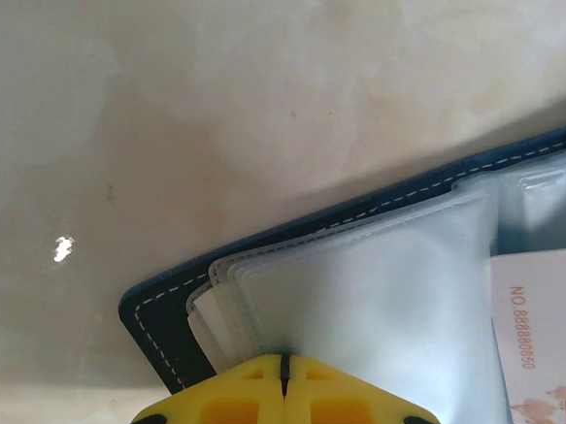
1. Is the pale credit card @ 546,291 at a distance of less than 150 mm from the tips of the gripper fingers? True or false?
True.
